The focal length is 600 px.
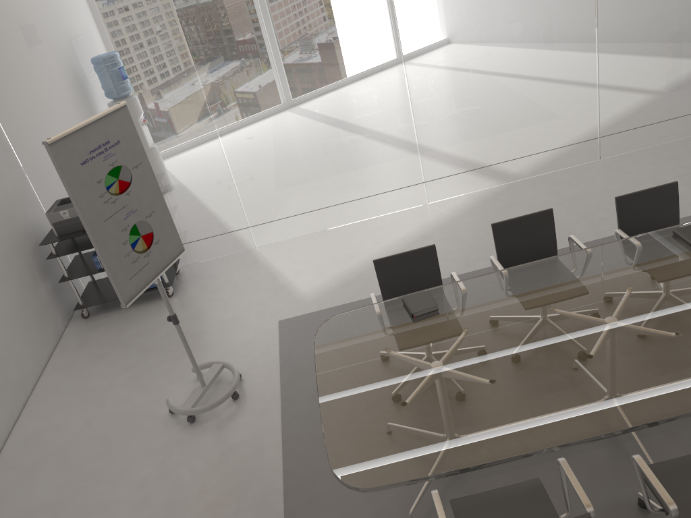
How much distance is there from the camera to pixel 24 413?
15.4 ft

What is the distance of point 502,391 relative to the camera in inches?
108

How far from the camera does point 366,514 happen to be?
3185 millimetres

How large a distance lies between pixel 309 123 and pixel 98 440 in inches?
132

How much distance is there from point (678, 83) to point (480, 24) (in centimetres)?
221

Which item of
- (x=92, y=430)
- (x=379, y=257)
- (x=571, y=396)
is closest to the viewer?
(x=571, y=396)

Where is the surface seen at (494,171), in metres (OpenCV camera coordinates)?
(1.56, -0.91, 6.26)

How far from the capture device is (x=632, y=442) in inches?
126

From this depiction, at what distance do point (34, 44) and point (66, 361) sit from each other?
2774 millimetres

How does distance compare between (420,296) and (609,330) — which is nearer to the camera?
(609,330)

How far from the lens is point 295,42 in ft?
17.9

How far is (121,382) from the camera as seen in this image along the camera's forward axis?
4.76 metres

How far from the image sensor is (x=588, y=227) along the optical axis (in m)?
5.21

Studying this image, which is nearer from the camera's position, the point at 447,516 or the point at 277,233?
the point at 447,516

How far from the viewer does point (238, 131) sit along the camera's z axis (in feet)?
18.9

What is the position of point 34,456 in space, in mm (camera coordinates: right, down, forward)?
(-2187, 1389, 4212)

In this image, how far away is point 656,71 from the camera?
596cm

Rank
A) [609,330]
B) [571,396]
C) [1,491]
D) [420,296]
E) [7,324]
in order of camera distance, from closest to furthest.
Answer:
1. [571,396]
2. [609,330]
3. [420,296]
4. [1,491]
5. [7,324]

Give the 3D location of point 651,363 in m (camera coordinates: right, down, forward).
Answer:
(1.37, 0.47, 2.69)

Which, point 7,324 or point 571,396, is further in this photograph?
point 7,324

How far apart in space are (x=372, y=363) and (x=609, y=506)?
52.6 inches

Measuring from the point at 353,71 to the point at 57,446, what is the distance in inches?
157

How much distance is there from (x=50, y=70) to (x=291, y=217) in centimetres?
257
